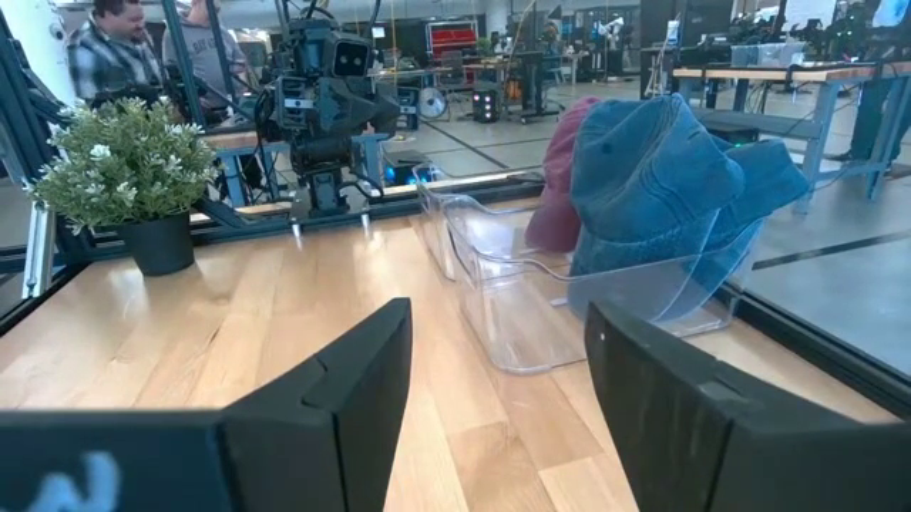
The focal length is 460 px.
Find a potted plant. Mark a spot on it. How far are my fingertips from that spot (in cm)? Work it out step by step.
Where the fingertips would meet: pixel (498, 333), depth ≈ 10.9 cm
Potted plant: pixel (128, 178), depth ≈ 52.1 cm
Ahead = object depth - fingertip depth = 52.1 - 10.9 = 41.2 cm
Right of the fingertips ≈ -38.1 cm
Down from the fingertips ≈ -10.6 cm
Total distance = √(ahead² + right² + down²) = √(41.2² + (-38.1)² + (-10.6)²) = 57.1 cm
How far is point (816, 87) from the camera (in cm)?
265.9
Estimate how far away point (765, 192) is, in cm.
34.2
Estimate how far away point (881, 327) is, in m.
1.769
